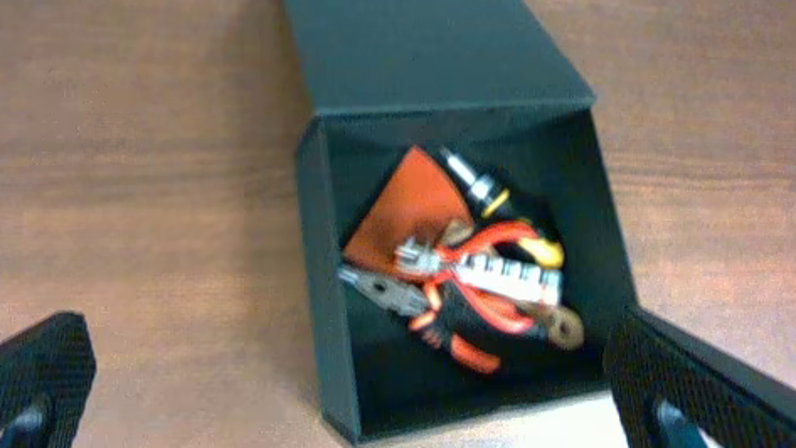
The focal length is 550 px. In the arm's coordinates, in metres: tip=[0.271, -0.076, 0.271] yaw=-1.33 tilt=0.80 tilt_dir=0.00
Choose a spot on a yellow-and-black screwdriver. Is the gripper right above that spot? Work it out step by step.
Yellow-and-black screwdriver: pixel (488, 196)
Spot straight below the gripper: (247, 326)
Offset right in the picture ≈ 0.169 m
Offset up in the picture ≈ 0.093 m
Picture right, in the arm's axes = (cos(yaw), sin(yaw)) = (cos(-1.33), sin(-1.33)) = (0.238, -0.971)
Picture up, in the arm's axes = (-sin(yaw), cos(yaw)) = (0.971, 0.238)
Move = offset right × picture right + offset up × picture up = 0.169 × (0.238, -0.971) + 0.093 × (0.971, 0.238) = (0.131, -0.142) m
Target = tip + move = (0.271, -0.076) + (0.131, -0.142) = (0.402, -0.218) m
Distance to move = √(0.131² + (-0.142)²) = 0.193 m
Lined up (within 0.02 m)? 0.193 ≥ 0.02, so no
